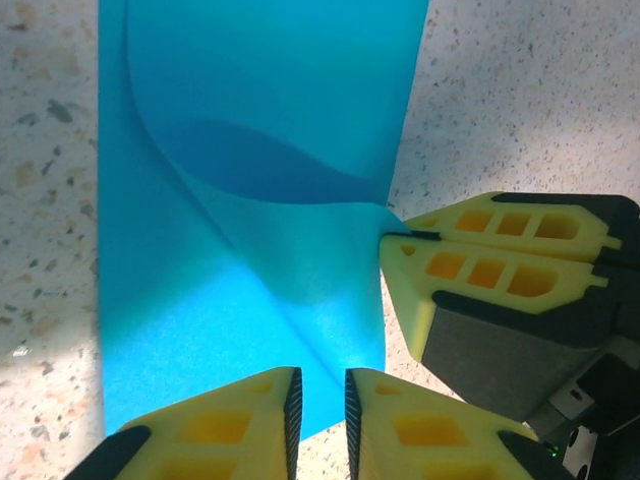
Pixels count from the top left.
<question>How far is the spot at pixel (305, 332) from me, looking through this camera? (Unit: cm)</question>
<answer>approximately 14.1cm</answer>
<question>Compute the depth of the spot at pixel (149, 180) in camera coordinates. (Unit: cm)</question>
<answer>approximately 9.7cm</answer>
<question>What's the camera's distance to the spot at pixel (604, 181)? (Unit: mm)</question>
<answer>approximately 285mm</answer>
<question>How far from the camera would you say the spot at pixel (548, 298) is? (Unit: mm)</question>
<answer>approximately 93mm</answer>
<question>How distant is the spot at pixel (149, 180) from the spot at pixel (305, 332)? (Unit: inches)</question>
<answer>approximately 2.9in</answer>
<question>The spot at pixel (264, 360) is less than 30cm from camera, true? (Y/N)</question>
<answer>Y</answer>
